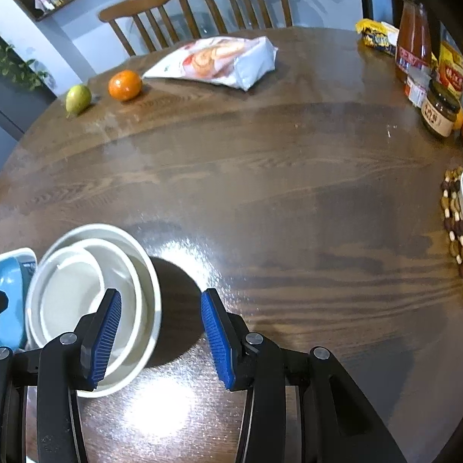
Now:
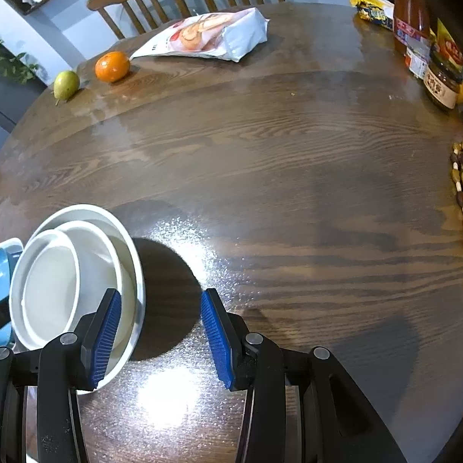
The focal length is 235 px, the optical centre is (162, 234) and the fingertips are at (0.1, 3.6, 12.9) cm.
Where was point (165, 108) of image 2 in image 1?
[176, 133]
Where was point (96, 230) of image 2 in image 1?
[114, 249]
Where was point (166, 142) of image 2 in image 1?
[177, 167]
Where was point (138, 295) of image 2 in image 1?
[155, 311]
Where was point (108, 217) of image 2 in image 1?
[125, 236]
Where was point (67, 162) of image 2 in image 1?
[79, 178]
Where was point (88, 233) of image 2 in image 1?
[106, 251]
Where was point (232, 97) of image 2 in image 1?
[239, 126]
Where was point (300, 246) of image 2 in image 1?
[295, 269]
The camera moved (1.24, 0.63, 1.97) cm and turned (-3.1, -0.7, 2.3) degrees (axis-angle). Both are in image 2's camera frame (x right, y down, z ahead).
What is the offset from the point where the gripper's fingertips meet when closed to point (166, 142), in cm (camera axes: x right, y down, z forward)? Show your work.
Same point in image 1: (177, 167)
Lens distortion: small
Without the rotation = (177, 167) rotated by (3.1, 0.7, -2.3) degrees = (177, 152)
Parallax in x = 177 - 166 = 11 px
Pixels from centre = 177 - 162 = 15 px
Depth = (focal length * move right - pixels from centre * move ahead) / parallax = (235 * 1.24 - 15 * 1.97) / 11 = (291.4 - 29.55) / 11 = 261.85 / 11 = 23.8 cm
Right of the camera ~ 0.5 cm
Down from the camera ~ -9.8 cm
Offset = (right, down, depth) - fingertips = (0.5, -9.8, 23.8) - (0.1, 3.6, 12.9) = (0.4, -13.4, 10.9) cm
Between the fingers? no
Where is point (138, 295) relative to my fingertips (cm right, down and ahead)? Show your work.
Same point in image 1: (155, 311)
Lens distortion: small
Without the rotation = (155, 311) rotated by (3.1, 0.7, -2.3) degrees = (161, 297)
Parallax in x = 161 - 138 = 23 px
Pixels from centre = 161 - 162 = -1 px
Depth = (focal length * move right - pixels from centre * move ahead) / parallax = (235 * 1.24 - (-1) * 1.97) / 23 = (291.4 - (-1.97)) / 23 = 293.37 / 23 = 12.8 cm
Right of the camera = (x - centre x) * depth / focal length = (138 - 162) * 12.8 / 235 = -1.3 cm
Down from the camera = (y - centre y) * depth / focal length = (295 - 234) * 12.8 / 235 = 3.3 cm
Offset = (right, down, depth) - fingertips = (-1.3, 3.3, 12.8) - (0.1, 3.6, 12.9) = (-1.4, -0.3, -0.1) cm
Between the fingers? yes
